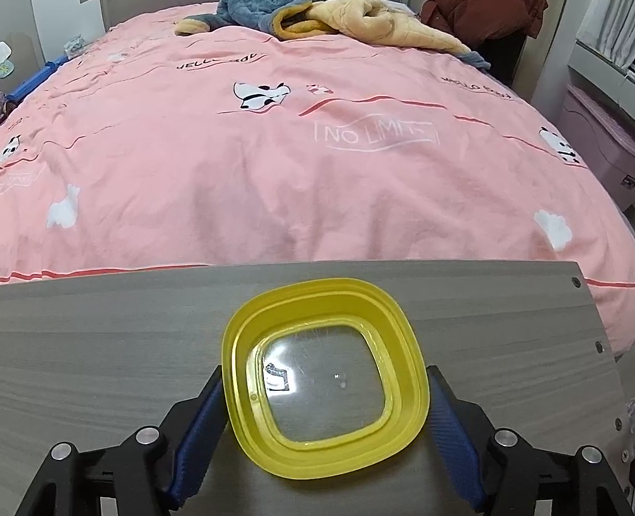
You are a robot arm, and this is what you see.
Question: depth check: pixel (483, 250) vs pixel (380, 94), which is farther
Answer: pixel (380, 94)

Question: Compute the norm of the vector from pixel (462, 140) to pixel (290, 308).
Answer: 320 mm

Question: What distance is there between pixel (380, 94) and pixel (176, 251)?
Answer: 300 mm

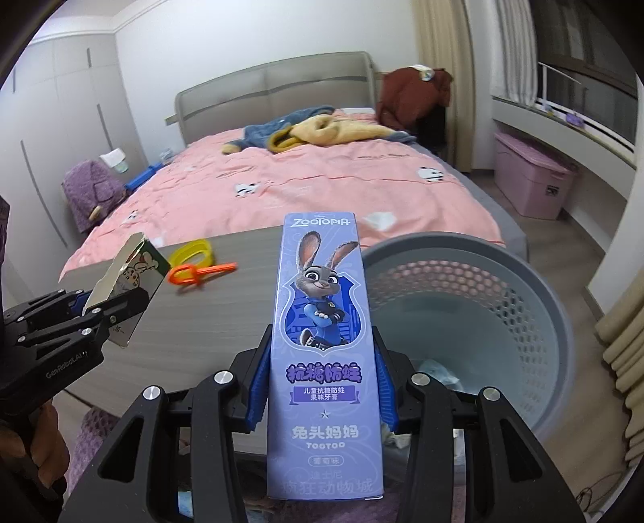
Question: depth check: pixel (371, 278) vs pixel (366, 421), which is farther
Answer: pixel (371, 278)

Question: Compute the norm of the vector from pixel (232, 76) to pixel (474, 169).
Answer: 2329 mm

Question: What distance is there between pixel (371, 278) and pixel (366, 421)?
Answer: 211 mm

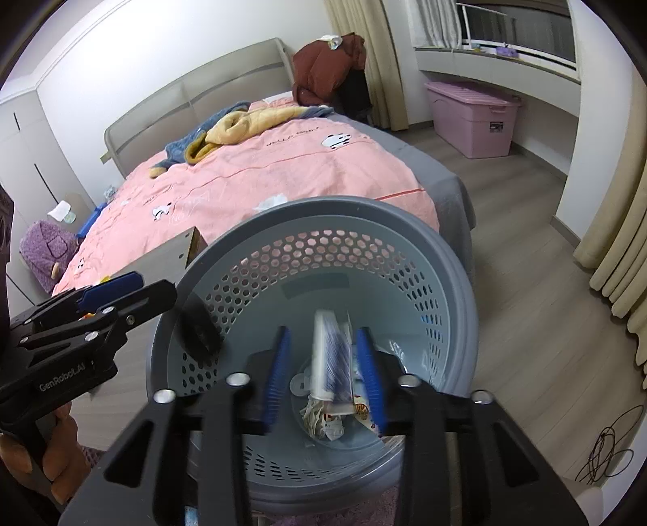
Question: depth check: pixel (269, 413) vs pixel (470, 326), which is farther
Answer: pixel (470, 326)

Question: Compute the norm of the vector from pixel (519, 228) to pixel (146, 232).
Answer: 1459 mm

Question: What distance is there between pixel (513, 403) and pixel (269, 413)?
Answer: 807 mm

